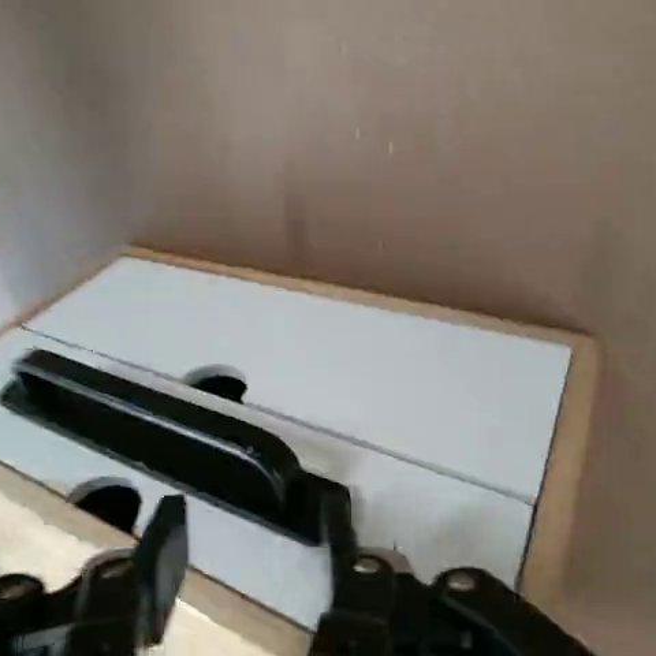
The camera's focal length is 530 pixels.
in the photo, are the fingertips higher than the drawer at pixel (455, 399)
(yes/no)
no
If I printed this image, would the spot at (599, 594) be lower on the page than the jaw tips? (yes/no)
yes
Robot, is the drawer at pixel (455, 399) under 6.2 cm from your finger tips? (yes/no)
no
